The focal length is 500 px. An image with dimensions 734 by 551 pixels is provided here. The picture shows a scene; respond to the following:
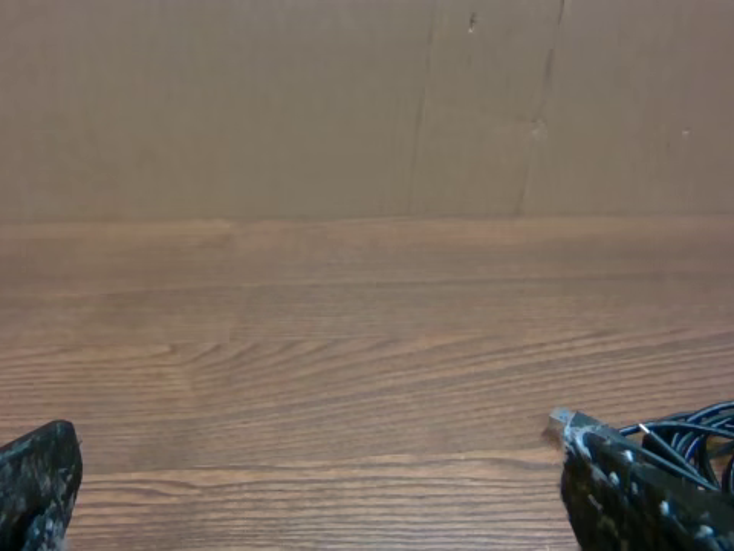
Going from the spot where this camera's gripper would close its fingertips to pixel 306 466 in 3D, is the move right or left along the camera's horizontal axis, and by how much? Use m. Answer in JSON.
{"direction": "left", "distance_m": 0.029}

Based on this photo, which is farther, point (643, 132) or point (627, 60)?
point (643, 132)

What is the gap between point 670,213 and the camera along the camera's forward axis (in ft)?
2.288

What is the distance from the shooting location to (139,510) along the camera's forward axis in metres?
0.261

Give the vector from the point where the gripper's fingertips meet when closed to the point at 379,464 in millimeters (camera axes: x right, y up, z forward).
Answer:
(16, -81, 207)

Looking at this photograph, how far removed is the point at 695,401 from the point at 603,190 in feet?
1.218

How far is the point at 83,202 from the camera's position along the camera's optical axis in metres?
0.571

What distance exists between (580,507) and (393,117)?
54.1 cm

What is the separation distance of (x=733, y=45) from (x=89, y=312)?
75.8 cm

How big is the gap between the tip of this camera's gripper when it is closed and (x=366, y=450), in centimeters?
22.9

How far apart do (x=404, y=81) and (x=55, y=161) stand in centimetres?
41.0

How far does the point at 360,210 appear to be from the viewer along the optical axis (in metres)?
0.633

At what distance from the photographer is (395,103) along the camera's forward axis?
0.577 metres

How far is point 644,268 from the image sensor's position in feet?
1.811

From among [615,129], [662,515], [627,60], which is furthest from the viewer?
[615,129]

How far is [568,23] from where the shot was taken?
567 mm

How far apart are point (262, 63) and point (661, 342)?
47.1cm

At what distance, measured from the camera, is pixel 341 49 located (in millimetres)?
539

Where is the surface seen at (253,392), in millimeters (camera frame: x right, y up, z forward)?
(-81, -83, 347)

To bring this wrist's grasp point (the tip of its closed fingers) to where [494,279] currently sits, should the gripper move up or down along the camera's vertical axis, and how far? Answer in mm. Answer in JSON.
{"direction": "up", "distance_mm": 30}

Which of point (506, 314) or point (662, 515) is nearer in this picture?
point (662, 515)

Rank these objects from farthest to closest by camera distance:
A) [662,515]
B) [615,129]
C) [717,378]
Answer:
[615,129], [717,378], [662,515]

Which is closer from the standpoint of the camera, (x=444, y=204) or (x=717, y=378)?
(x=717, y=378)

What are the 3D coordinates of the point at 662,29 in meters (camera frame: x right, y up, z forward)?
(0.334, 0.279, 0.587)

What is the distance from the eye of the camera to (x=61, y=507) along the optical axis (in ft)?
0.279

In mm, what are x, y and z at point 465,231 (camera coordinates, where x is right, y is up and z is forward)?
(117, 53, 612)

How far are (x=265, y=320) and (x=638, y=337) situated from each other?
0.319m
